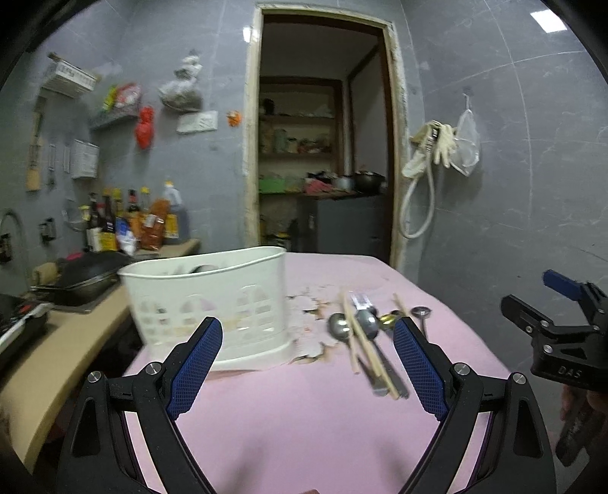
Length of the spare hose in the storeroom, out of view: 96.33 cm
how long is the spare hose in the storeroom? The spare hose is 96.33 cm long.
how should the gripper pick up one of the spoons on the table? Close the jaws across the handle and lift it gently clear of the utensils next to it.
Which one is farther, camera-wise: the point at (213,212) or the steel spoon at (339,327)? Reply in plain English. The farther one is the point at (213,212).
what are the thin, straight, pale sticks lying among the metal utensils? They look like chopsticks.
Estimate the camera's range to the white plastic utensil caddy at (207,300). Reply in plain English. Depth: 20.8 centimeters.
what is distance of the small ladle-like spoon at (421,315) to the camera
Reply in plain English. The small ladle-like spoon at (421,315) sits about 31.8 centimeters away.
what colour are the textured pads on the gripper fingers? dark blue
